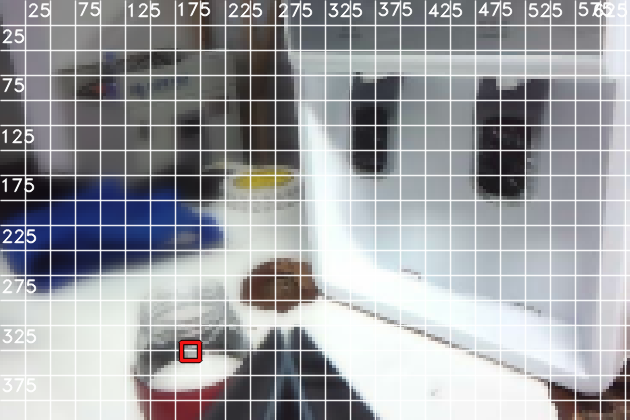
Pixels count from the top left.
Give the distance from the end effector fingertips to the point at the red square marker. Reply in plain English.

Around 19.3 centimetres, I'd say.

